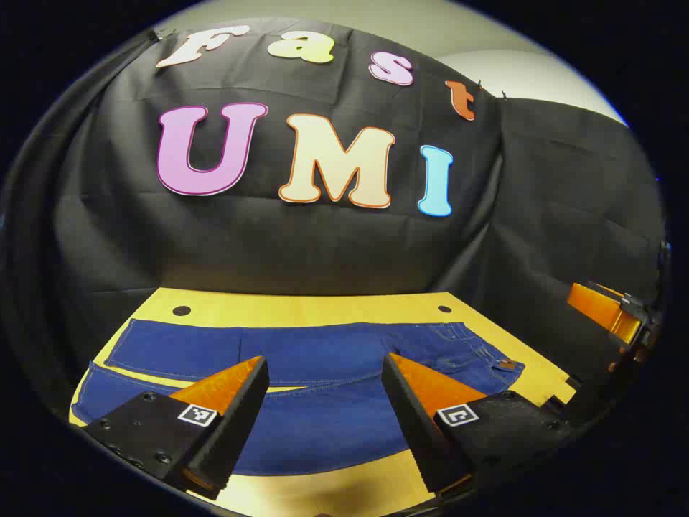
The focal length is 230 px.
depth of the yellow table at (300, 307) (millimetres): 641
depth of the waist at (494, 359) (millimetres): 425
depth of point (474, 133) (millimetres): 700
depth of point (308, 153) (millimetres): 566
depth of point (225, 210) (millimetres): 557
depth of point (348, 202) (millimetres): 650
